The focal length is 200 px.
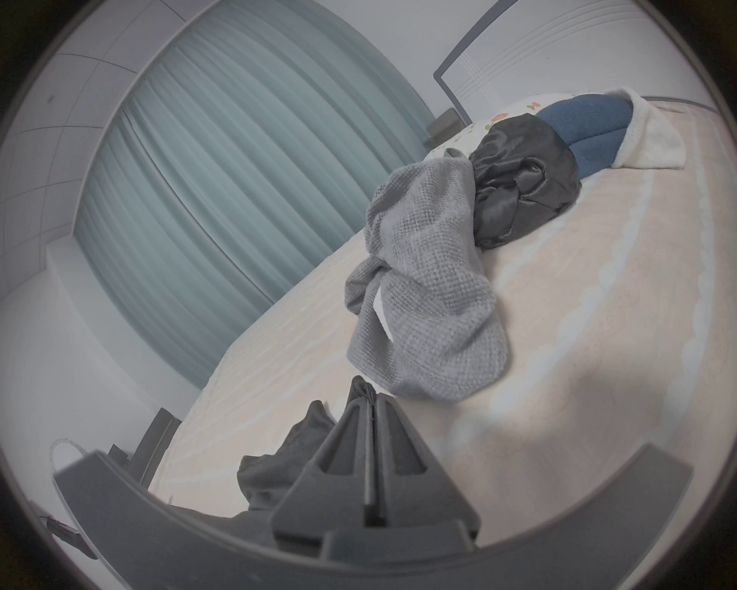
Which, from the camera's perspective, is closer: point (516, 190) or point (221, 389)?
point (516, 190)

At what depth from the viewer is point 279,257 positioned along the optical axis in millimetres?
1315

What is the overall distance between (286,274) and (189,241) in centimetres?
85.7

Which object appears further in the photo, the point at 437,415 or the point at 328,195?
the point at 328,195

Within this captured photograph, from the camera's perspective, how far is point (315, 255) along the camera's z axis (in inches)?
52.43

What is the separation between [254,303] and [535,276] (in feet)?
5.449

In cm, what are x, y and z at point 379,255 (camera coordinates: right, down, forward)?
(1.1, -3.9, 19.3)

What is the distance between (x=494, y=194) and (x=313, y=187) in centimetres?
125.6

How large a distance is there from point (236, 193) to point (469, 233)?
1512 millimetres

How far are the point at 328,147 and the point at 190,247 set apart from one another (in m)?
1.269

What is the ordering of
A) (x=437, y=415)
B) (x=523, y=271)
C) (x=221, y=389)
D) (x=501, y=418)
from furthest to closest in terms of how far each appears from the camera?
(x=221, y=389) → (x=523, y=271) → (x=437, y=415) → (x=501, y=418)

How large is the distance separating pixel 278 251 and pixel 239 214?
38.5 centimetres

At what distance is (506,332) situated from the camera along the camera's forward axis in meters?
0.120

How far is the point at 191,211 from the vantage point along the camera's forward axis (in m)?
1.095

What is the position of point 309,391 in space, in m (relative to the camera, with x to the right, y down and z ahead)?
(-0.069, 0.117, 0.221)

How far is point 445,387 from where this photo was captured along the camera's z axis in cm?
10.0

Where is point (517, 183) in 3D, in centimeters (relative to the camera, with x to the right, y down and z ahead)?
(15.0, -11.1, 15.3)

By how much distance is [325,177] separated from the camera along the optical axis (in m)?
1.154

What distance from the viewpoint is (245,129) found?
3.066 ft

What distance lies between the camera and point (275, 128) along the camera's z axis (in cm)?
97.7

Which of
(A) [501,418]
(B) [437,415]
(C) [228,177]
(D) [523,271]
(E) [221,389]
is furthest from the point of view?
(C) [228,177]

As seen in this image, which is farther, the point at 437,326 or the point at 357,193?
the point at 357,193

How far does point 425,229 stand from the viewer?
0.125 m
